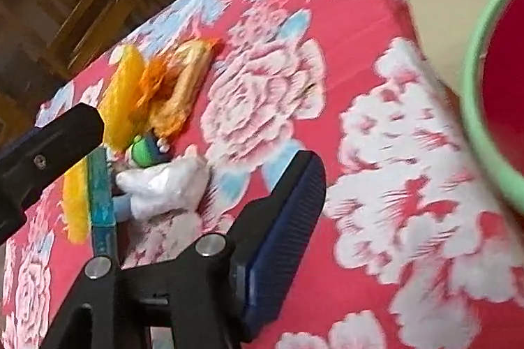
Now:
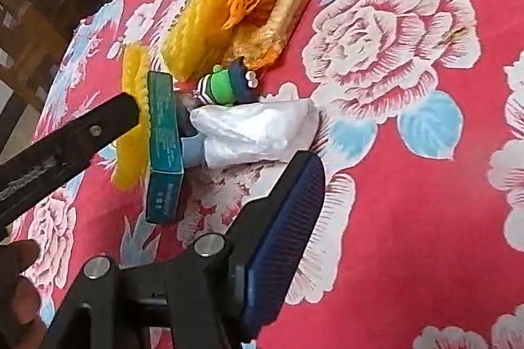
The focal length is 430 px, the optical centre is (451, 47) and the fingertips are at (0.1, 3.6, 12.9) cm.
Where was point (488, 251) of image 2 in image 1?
[323, 270]
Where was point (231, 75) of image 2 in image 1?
[147, 143]
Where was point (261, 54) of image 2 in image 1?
[170, 123]
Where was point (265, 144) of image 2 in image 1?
[167, 197]
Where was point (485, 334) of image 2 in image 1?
[325, 338]
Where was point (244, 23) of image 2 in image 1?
[156, 98]
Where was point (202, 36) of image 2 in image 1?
[125, 113]
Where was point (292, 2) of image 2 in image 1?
[190, 76]
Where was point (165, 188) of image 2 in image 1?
[104, 238]
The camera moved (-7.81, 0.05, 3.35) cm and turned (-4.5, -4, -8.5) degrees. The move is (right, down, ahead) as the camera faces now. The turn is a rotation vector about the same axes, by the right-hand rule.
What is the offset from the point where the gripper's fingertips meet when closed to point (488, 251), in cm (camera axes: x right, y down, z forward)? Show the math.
Same point in image 1: (323, 270)
Lens distortion: too large to triangulate
Estimated depth ≈ 16.2 cm
Right of the camera ≈ 1.5 cm
Down from the camera ≈ 8.4 cm
From the fingertips = (right, down, depth) - fingertips = (1.5, 8.4, 16.2) - (0.1, 3.6, 12.9) = (1.4, 4.8, 3.3) cm
Would the fingertips close on that exact spot? no
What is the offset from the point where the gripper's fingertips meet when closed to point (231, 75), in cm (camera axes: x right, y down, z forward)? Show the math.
Same point in image 1: (147, 143)
Lens distortion: too large to triangulate
Estimated depth ≈ 24.2 cm
Right of the camera ≈ -13.6 cm
Down from the camera ≈ 1.7 cm
From the fingertips = (right, down, depth) - fingertips = (-13.6, 1.7, 24.2) - (0.1, 3.6, 12.9) = (-13.7, -1.9, 11.3) cm
Would the fingertips close on that exact spot? no
